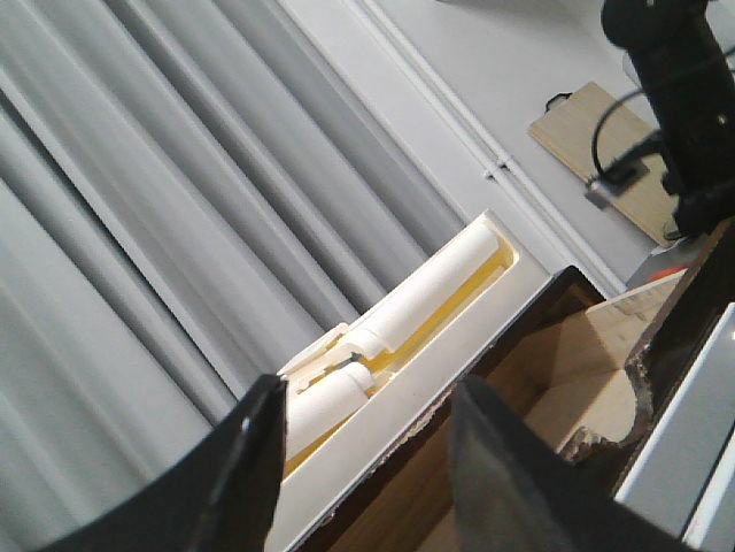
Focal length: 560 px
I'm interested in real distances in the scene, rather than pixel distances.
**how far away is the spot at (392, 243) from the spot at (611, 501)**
0.968 m.

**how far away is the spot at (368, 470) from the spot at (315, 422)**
0.040 m.

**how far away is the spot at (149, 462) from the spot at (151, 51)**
0.695 m.

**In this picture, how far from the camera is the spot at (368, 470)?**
0.324 m.

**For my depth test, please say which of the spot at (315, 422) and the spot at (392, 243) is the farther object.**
The spot at (392, 243).

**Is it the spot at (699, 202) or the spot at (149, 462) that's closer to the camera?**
The spot at (699, 202).

